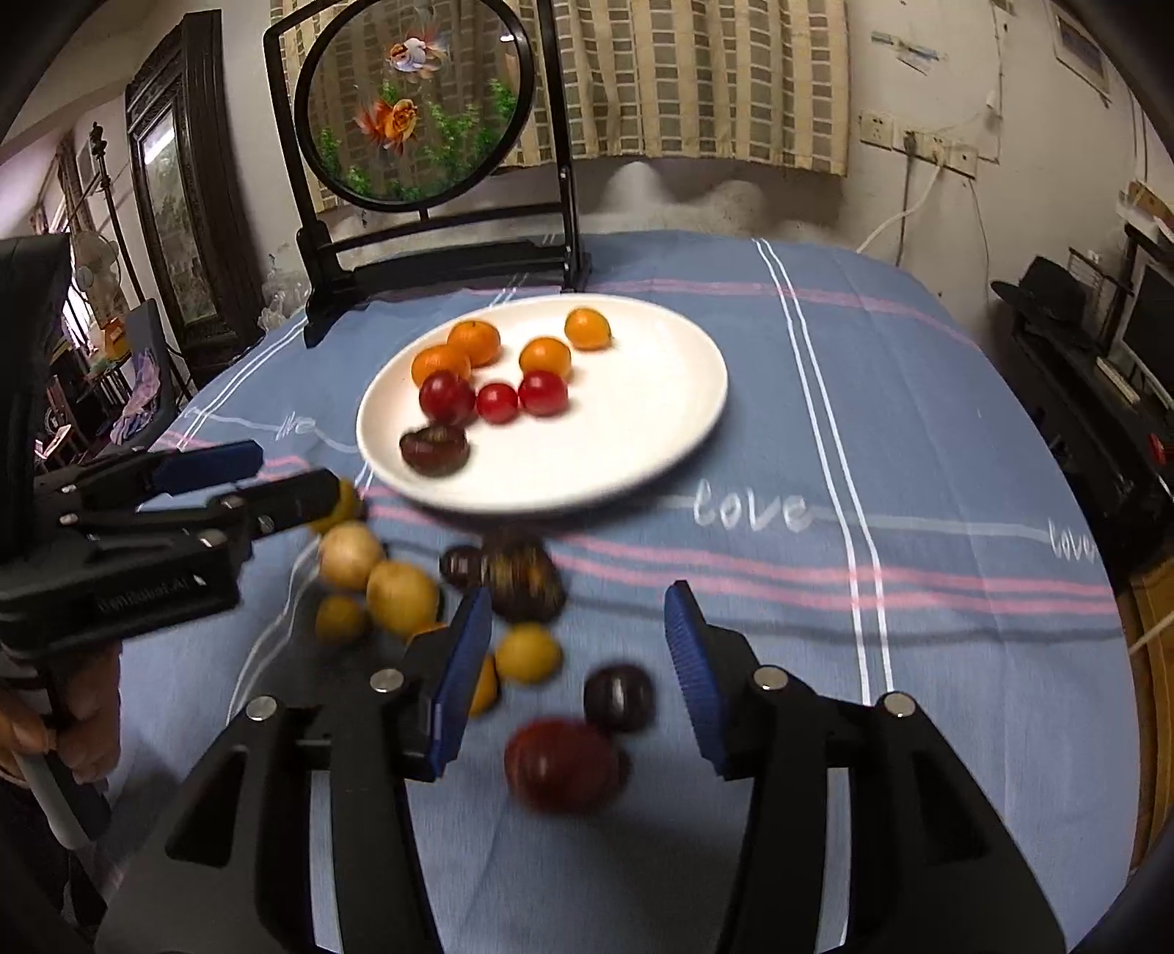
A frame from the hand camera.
The width of the small red tomato near (540, 392) is 3.3 cm.
In camera coordinates, the smoother orange fruit near (434, 359) has a depth of 31.1 cm.
